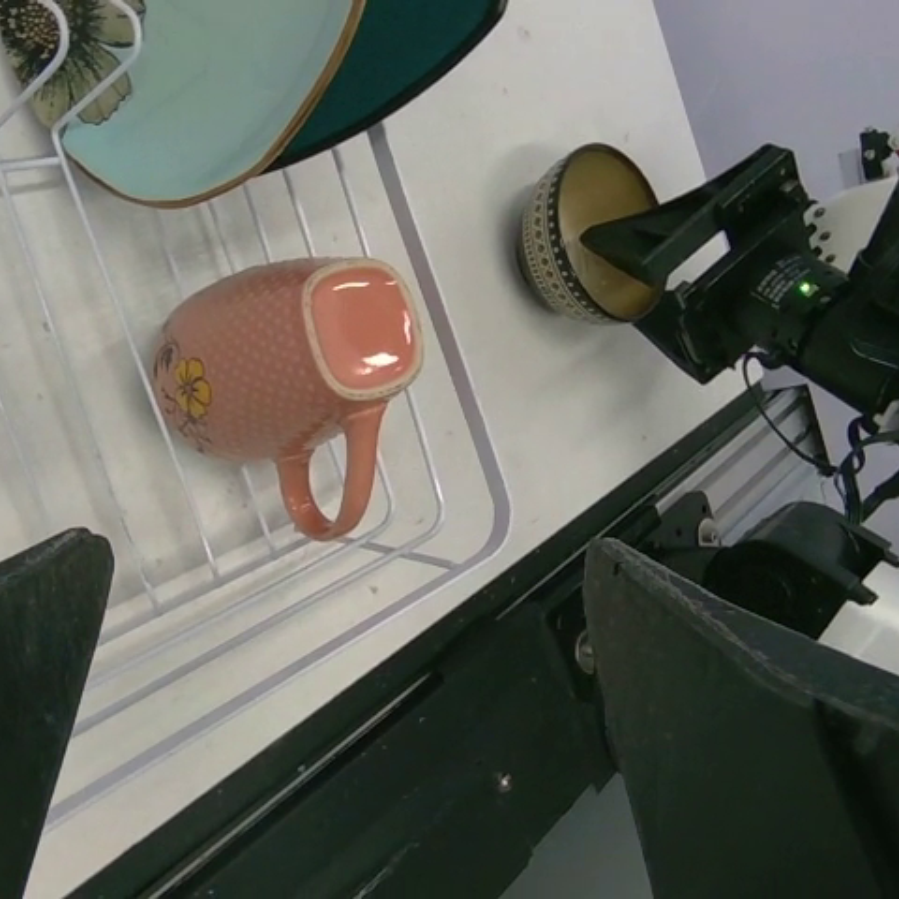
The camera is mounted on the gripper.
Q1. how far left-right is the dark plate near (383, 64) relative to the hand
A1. 0.7cm to the right.

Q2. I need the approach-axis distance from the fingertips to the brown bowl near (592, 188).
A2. ~37.4cm.

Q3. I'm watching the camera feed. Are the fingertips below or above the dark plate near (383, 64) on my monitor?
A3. Below.

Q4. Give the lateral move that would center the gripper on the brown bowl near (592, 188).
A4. 14.1cm to the right.

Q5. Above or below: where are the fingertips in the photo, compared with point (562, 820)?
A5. Above.

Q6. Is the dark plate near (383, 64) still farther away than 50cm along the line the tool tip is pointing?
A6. No.

